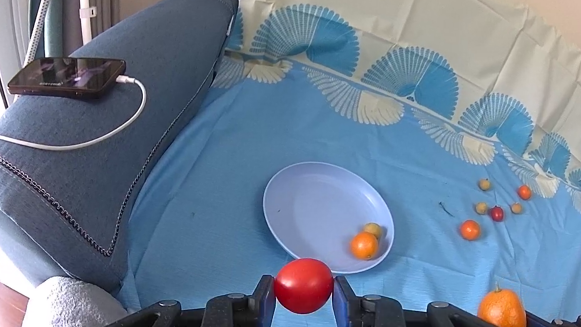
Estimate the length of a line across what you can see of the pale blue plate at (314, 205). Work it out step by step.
Actual size: about 19.3 cm
Edge pixels: (264, 190), (392, 242)
Size in the image = sqrt((392 - 264)^2 + (242 - 190)^2) = 138 px
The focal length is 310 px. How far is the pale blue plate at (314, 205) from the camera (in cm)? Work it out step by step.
Distance from the camera = focal length * actual size / size in the image = 310 * 19.3 / 138 = 43.4 cm
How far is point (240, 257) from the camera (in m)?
0.372
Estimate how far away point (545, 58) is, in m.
0.595
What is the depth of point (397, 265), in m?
0.422
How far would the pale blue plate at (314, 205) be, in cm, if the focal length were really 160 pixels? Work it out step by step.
Distance from the camera = focal length * actual size / size in the image = 160 * 19.3 / 138 = 22.4 cm
